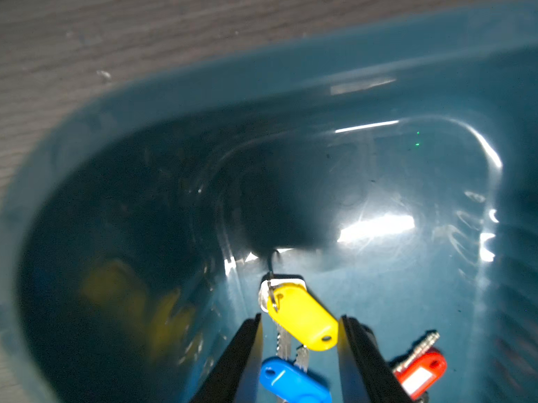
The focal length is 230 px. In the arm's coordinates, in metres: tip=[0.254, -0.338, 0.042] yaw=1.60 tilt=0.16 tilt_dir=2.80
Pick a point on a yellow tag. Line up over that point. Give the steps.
Yellow tag: at (303, 316)
Going straight down, the gripper lands at: (292, 299)
Gap right in the picture: about 0.006 m
Gap up in the picture: about -0.009 m
Picture right, in the arm's axes = (cos(yaw), sin(yaw)) = (cos(1.60), sin(1.60)) = (-0.029, 1.000)
Picture up, in the arm's axes = (-sin(yaw), cos(yaw)) = (-1.000, -0.029)
Move = gap right * picture right + gap up * picture up = 0.006 * (-0.029, 1.000) + (-0.009) * (-1.000, -0.029) = (0.009, 0.006) m
New position = tip + move = (0.254, -0.338) + (0.009, 0.006) = (0.263, -0.332) m
Length of the move = sqrt(0.009^2 + 0.006^2) = 0.011 m
Lined up before the move (within 0.02 m)? 0.011 < 0.02, so yes
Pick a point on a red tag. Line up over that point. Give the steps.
Red tag: at (419, 371)
Going straight down, the gripper lands at: (292, 299)
Gap right in the picture: about 0.073 m
Gap up in the picture: about -0.051 m
Picture right, in the arm's axes = (cos(yaw), sin(yaw)) = (cos(1.60), sin(1.60)) = (-0.029, 1.000)
Picture up, in the arm's axes = (-sin(yaw), cos(yaw)) = (-1.000, -0.029)
Move = gap right * picture right + gap up * picture up = 0.073 * (-0.029, 1.000) + (-0.051) * (-1.000, -0.029) = (0.049, 0.074) m
New position = tip + move = (0.254, -0.338) + (0.049, 0.074) = (0.303, -0.264) m
Length of the move = sqrt(0.049^2 + 0.074^2) = 0.089 m
Lined up before the move (within 0.02 m)? 0.089 >= 0.02, so no
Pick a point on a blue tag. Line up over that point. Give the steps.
Blue tag: at (293, 381)
Going straight down, the gripper lands at: (292, 299)
Gap right in the picture: about 0.000 m
Gap up in the picture: about -0.055 m
Picture right, in the arm's axes = (cos(yaw), sin(yaw)) = (cos(1.60), sin(1.60)) = (-0.029, 1.000)
Picture up, in the arm's axes = (-sin(yaw), cos(yaw)) = (-1.000, -0.029)
Move = gap right * picture right + gap up * picture up = 0.000 * (-0.029, 1.000) + (-0.055) * (-1.000, -0.029) = (0.055, 0.002) m
New position = tip + move = (0.254, -0.338) + (0.055, 0.002) = (0.309, -0.336) m
Length of the move = sqrt(0.055^2 + 0.002^2) = 0.055 m
Lined up before the move (within 0.02 m)? 0.055 >= 0.02, so no
